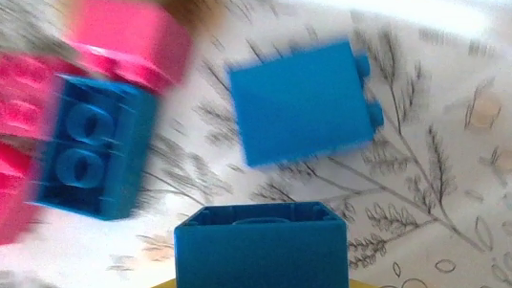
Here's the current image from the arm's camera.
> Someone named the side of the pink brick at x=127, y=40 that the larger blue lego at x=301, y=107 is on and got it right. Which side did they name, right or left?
Right
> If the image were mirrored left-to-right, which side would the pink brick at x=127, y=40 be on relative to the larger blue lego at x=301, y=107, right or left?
Right
